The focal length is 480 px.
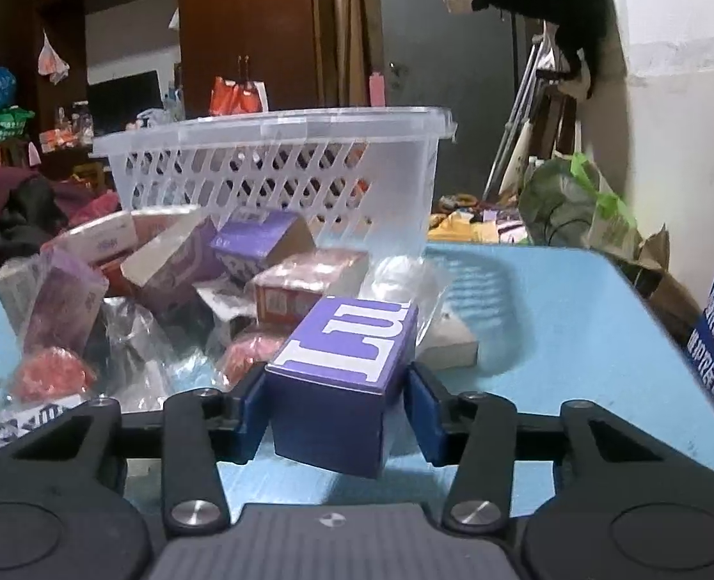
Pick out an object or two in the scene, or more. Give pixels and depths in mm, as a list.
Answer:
- blue desk (550, 332): 291 mm
- purple box (345, 376): 117 mm
- red box (304, 284): 229 mm

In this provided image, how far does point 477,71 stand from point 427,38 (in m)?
0.347

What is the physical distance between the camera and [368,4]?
2.459m

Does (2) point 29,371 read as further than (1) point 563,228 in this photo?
No

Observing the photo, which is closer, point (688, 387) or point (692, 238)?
point (688, 387)

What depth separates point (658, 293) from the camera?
65.3 centimetres

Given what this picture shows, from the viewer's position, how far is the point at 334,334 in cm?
13.6

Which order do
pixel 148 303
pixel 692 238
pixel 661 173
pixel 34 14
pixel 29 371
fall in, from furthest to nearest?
pixel 34 14 > pixel 661 173 > pixel 692 238 > pixel 148 303 > pixel 29 371

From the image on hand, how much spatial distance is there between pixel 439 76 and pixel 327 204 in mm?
2523

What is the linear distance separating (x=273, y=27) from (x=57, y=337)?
242.4cm

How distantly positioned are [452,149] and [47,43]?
9.231 ft

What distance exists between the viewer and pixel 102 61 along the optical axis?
2833 millimetres

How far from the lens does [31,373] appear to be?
0.192 meters

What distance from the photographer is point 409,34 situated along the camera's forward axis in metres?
2.410

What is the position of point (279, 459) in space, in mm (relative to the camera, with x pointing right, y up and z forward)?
(-33, -74, 195)

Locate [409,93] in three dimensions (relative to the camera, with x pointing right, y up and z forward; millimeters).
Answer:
(309, 1118, 2553)

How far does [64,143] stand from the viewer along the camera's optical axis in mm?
2636

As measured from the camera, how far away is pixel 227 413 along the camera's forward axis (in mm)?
101
